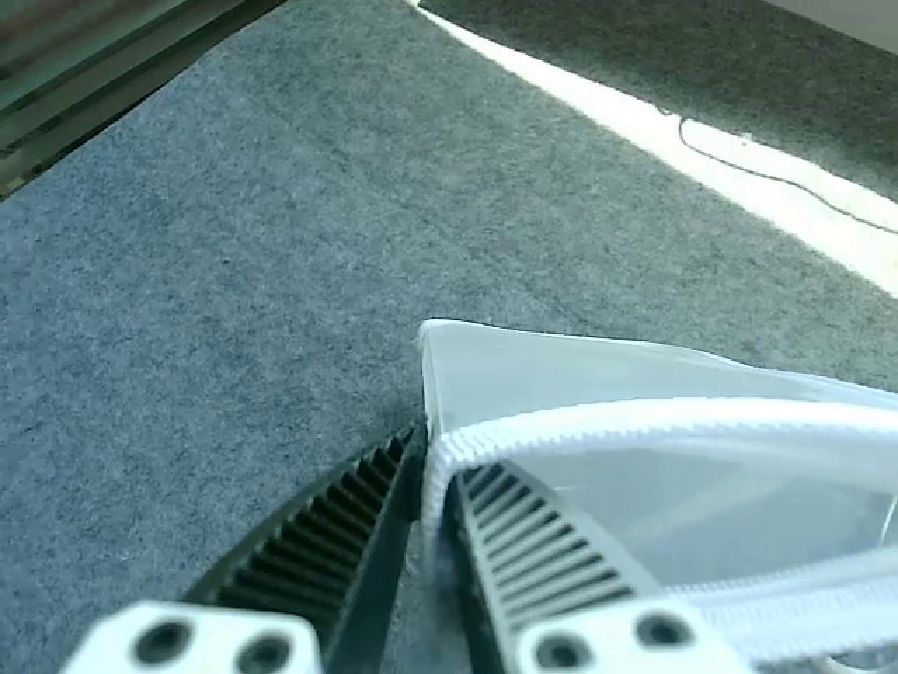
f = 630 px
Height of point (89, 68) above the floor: 2 cm
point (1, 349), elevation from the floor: 0 cm
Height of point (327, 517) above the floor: 20 cm
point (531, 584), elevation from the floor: 21 cm
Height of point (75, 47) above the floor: 4 cm
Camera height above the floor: 31 cm
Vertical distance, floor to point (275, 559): 21 cm
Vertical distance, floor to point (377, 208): 0 cm
